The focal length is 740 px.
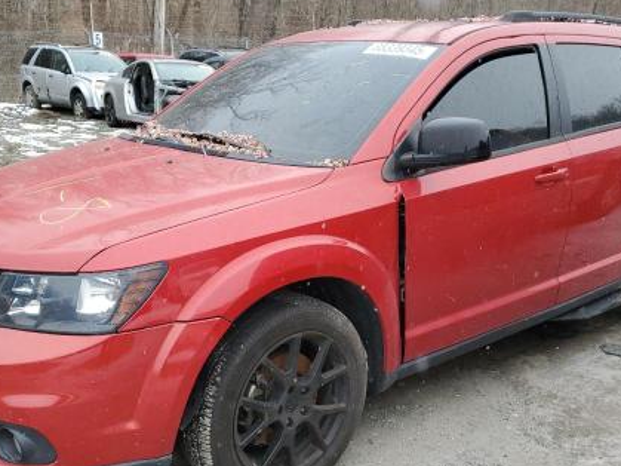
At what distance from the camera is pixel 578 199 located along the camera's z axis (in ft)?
12.5

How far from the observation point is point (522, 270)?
3.60 metres

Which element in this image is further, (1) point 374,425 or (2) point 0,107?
(2) point 0,107

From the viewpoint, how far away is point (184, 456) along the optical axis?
9.44ft

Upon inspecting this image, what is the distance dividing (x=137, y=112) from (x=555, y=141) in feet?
10.7

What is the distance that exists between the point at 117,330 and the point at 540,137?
7.65 feet

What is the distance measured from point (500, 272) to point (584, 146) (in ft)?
2.93

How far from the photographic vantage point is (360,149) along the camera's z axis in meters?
3.01

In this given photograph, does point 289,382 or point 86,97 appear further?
point 86,97

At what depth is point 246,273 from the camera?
2.53 m

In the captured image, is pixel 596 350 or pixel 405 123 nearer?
pixel 405 123

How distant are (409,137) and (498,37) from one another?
90 centimetres

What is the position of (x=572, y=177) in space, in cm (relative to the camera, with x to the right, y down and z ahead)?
(132, -28, 373)

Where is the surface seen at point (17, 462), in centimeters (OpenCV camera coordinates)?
(-94, 74, 238)

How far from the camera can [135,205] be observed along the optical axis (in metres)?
2.62

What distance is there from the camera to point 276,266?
2597 mm

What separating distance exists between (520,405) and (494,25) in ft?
6.14

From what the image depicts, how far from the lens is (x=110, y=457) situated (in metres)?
2.40

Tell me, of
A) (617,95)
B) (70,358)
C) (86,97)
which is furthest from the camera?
(86,97)

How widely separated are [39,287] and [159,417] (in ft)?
1.86

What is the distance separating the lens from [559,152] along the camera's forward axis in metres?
3.69

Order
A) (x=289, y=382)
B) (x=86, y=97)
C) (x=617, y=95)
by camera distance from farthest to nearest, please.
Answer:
(x=86, y=97)
(x=617, y=95)
(x=289, y=382)

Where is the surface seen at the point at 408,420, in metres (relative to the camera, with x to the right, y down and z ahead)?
(0.47, 0.90, 3.51)
